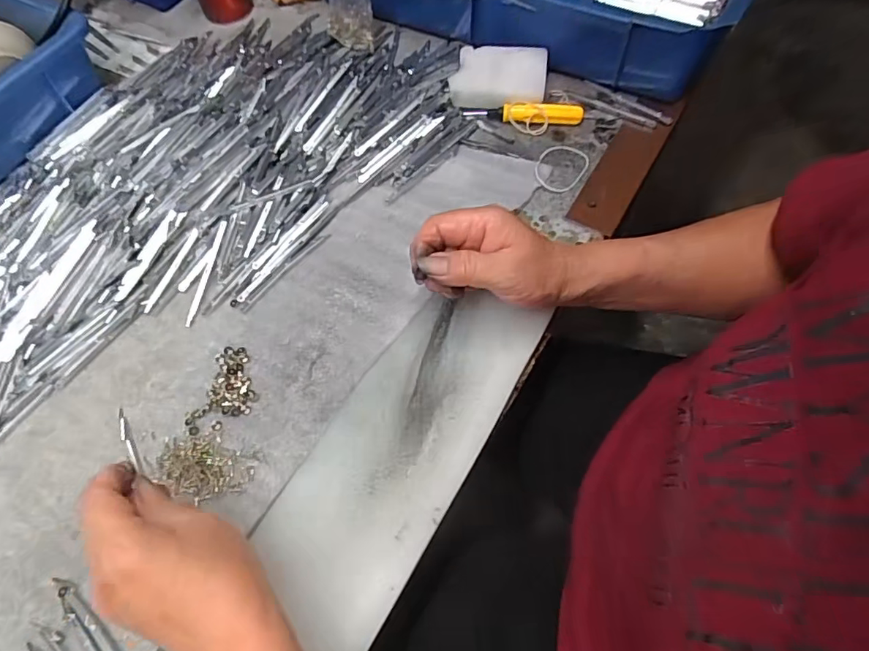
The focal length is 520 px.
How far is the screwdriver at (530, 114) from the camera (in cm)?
47.4
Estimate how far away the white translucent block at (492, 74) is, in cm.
49.2
